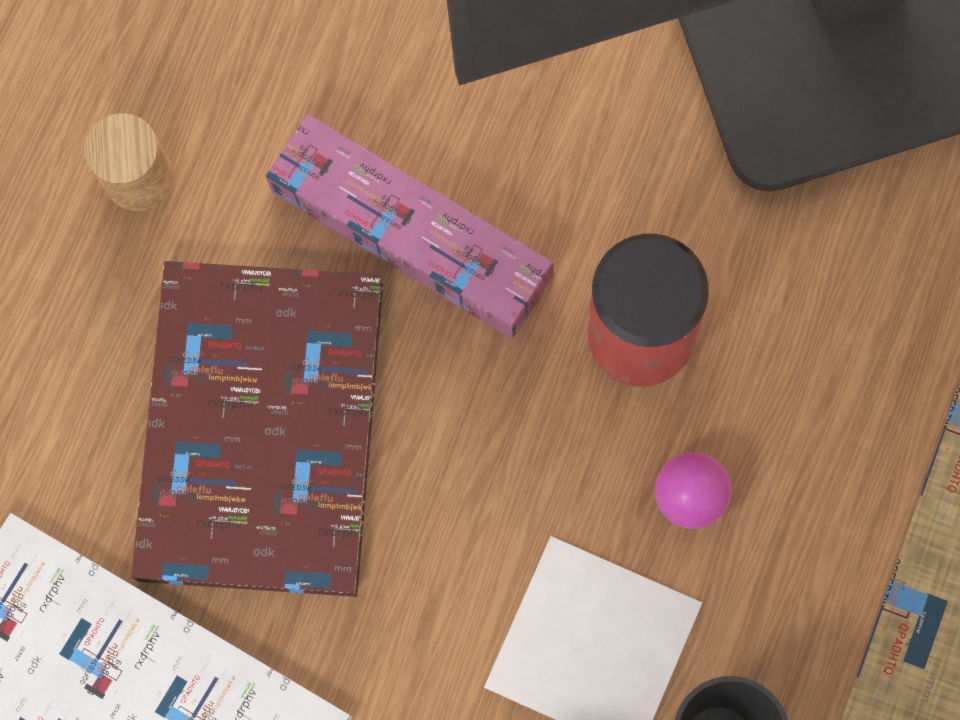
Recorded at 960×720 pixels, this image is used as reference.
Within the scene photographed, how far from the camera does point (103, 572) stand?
51.05 inches

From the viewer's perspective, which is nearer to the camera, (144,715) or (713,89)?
(144,715)

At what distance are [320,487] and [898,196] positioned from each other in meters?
0.403

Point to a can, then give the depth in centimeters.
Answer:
[646, 309], 122.0 centimeters

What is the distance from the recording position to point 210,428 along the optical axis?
4.306 ft

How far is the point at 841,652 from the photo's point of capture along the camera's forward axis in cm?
129.8

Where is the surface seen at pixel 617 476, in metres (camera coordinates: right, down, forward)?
(0.084, 0.071, 1.324)

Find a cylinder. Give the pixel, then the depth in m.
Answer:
(129, 161), 1.311 m

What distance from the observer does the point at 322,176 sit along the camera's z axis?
133.1 centimetres

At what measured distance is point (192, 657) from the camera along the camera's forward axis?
1284 millimetres

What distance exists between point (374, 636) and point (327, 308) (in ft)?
0.660

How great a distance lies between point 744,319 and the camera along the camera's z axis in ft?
4.402

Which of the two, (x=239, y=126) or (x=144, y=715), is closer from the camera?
(x=144, y=715)

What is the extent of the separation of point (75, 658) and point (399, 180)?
34.7cm

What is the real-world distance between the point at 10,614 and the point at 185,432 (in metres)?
0.150

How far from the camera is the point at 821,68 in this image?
1364mm

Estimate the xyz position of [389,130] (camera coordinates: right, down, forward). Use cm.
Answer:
(-5.7, -14.5, 137.4)

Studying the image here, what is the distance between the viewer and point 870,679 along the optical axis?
1.939 m

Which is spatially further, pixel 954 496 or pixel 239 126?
pixel 954 496
